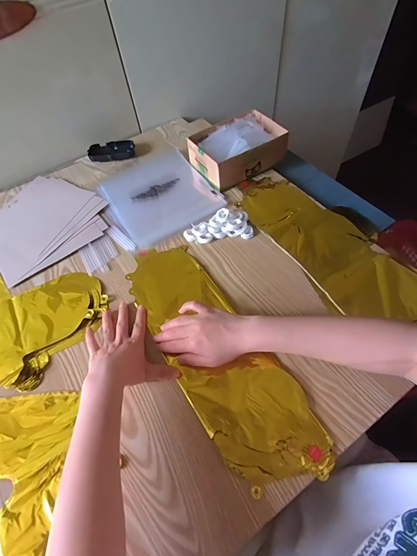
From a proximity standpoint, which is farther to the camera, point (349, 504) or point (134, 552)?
point (349, 504)

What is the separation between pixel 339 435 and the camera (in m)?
0.376

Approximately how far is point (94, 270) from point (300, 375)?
395 millimetres

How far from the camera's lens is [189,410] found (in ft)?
1.314

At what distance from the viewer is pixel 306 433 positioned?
374 millimetres

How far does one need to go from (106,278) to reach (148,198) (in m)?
0.211

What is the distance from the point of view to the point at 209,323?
417 mm

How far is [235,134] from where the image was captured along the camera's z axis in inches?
24.97

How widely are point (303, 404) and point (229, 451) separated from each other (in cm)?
11.5

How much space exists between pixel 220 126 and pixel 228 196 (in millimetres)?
167

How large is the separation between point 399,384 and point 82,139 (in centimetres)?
82.0

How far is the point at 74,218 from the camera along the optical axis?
61.8cm

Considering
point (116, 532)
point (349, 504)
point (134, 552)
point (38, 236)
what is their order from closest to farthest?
point (116, 532) < point (134, 552) < point (349, 504) < point (38, 236)

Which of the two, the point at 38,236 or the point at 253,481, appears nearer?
the point at 253,481

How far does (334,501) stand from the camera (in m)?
0.386

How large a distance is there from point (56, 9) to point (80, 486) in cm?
77.6

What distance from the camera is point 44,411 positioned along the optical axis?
415 millimetres

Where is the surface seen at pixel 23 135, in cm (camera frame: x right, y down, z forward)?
(-41.3, -31.7, 65.8)

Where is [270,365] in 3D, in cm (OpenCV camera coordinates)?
(9.0, 12.7, 42.7)

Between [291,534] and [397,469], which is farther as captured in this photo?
[291,534]

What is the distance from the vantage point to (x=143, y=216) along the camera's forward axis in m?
0.618

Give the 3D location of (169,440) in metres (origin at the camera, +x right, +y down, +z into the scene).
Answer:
(-0.050, 0.212, 0.385)

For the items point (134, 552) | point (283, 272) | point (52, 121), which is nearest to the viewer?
point (134, 552)
